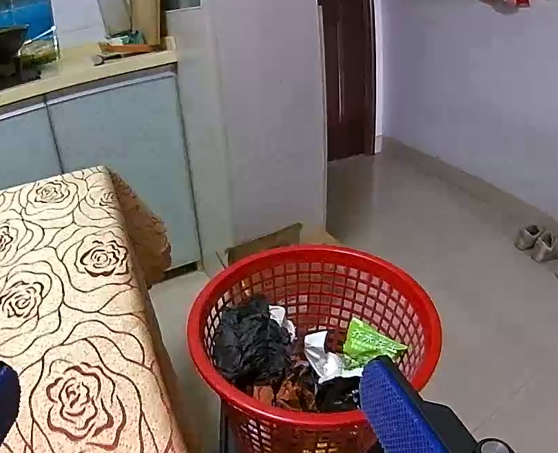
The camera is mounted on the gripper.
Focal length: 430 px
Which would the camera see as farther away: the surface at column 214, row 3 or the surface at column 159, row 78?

the surface at column 159, row 78

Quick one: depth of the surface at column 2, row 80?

1056 millimetres

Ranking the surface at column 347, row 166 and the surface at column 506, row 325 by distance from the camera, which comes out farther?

the surface at column 347, row 166

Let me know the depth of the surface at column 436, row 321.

325 millimetres

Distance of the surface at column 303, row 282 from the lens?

429 millimetres

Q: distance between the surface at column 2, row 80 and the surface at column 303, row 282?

1188 millimetres

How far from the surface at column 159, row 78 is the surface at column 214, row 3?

344 millimetres

